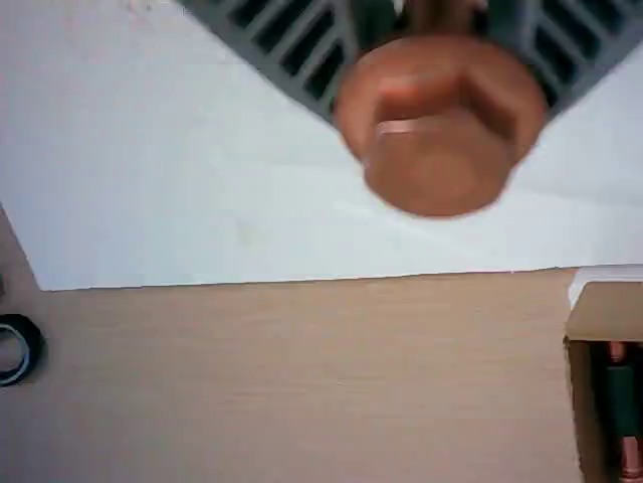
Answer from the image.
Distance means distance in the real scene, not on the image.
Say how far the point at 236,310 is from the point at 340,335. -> Approximately 0.07 m.
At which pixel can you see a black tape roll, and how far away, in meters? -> 15,347, 0.28 m
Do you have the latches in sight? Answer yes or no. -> No.
